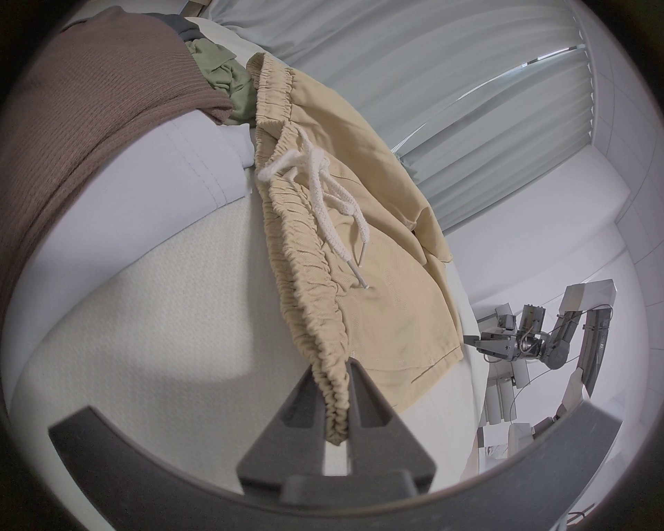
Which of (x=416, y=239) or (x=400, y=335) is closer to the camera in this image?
(x=400, y=335)

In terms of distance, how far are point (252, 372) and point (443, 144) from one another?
1575 mm

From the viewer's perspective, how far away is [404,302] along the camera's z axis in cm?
17.3

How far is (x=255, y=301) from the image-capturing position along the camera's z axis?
8.1 centimetres

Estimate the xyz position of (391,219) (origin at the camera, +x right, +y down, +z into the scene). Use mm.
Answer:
(66, -51, 191)

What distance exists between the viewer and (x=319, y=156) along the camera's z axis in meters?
0.099

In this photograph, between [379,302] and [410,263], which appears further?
[410,263]

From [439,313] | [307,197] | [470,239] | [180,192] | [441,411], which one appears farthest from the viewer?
[470,239]

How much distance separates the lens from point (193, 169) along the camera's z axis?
0.062 m

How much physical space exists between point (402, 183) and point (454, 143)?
1.432 meters

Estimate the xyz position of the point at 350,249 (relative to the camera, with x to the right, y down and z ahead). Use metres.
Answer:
(0.013, -0.012, 0.129)

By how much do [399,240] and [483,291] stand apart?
2.242 m

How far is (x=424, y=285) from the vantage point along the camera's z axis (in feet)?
0.786

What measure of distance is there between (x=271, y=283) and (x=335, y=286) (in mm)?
34

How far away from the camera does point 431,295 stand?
24.2 centimetres

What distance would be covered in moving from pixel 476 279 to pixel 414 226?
6.936 feet

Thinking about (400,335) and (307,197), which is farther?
(400,335)

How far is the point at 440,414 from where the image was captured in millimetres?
156

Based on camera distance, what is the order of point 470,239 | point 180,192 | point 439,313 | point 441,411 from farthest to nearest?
1. point 470,239
2. point 439,313
3. point 441,411
4. point 180,192

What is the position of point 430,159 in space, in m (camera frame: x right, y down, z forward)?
(0.756, -0.822, 1.150)

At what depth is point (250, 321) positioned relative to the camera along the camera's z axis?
74 mm

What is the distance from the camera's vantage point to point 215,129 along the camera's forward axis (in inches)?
2.75
